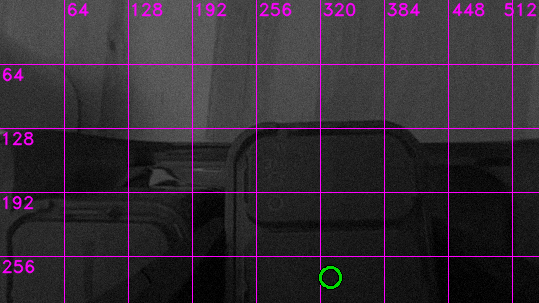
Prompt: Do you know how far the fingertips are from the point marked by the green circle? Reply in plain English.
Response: 0.023 meters.

